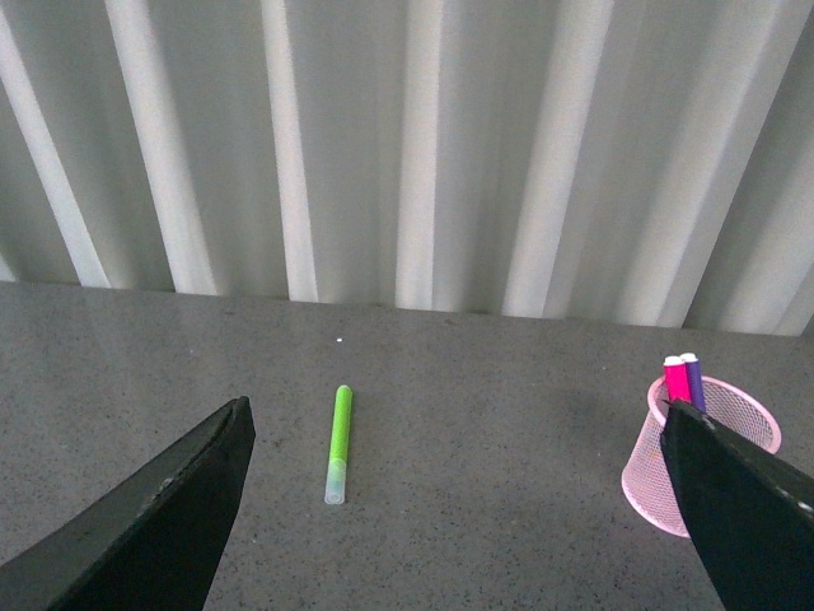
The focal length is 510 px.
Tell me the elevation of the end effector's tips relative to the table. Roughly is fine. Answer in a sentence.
I'd estimate 277 mm.

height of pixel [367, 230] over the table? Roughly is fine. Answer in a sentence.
Its height is 93 mm.

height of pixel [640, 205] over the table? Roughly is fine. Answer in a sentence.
Its height is 153 mm.

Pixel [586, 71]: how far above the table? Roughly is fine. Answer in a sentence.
It's 302 mm up.

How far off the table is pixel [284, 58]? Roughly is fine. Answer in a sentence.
Its height is 299 mm.

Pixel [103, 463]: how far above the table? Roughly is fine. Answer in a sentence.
It's 0 mm up.

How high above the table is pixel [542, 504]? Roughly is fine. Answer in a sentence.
Its height is 0 mm.

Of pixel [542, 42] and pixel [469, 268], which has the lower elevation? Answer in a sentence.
It's pixel [469, 268].

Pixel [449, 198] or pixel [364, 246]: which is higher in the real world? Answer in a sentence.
Pixel [449, 198] is higher.

